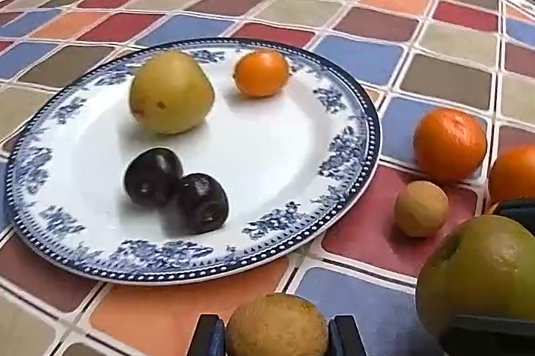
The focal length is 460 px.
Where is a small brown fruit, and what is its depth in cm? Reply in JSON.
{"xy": [274, 333], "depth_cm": 11.3}
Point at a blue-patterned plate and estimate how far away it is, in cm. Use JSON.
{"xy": [295, 158], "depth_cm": 24.9}
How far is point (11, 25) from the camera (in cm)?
45.1
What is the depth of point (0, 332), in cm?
18.0
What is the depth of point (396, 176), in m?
0.244
